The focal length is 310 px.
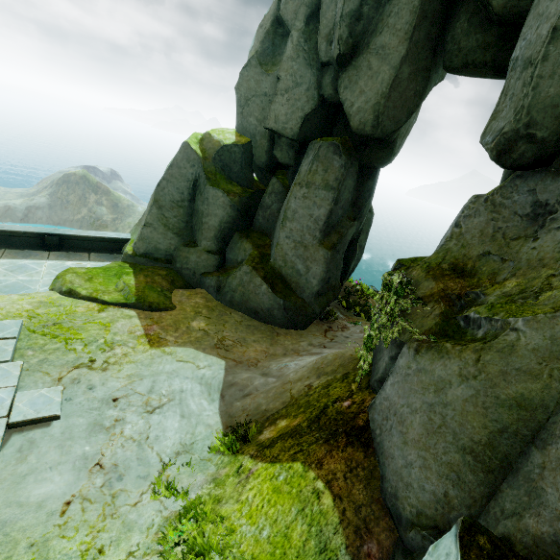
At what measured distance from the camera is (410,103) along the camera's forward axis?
904cm

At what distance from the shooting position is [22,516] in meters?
4.75

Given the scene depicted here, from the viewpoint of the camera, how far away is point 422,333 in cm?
466

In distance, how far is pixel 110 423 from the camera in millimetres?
6460

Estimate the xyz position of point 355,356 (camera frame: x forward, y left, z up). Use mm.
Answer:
(7095, -1731, -1735)

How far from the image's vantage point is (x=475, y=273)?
5393 mm

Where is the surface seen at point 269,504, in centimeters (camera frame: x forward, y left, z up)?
(459, 15, -325)

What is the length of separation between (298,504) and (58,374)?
615 centimetres

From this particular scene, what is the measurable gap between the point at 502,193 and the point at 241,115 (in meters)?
11.1

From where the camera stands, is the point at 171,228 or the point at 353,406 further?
the point at 171,228

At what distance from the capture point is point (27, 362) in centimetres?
723

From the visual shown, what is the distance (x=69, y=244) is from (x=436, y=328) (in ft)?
49.9

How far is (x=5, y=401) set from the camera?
612 cm

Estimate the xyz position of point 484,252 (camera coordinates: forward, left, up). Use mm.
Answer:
(5514, -3661, 512)

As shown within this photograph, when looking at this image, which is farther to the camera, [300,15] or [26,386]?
[300,15]

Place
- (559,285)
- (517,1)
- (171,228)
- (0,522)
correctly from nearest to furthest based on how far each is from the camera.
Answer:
(559,285)
(0,522)
(517,1)
(171,228)

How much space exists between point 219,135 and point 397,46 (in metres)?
7.58

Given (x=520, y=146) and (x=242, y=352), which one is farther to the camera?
(x=242, y=352)

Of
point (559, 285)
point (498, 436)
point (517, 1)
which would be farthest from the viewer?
point (517, 1)

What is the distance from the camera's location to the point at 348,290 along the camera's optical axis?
1538 cm

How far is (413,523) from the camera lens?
3.60 meters

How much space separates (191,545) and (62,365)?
209 inches

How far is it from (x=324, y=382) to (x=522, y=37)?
23.2ft
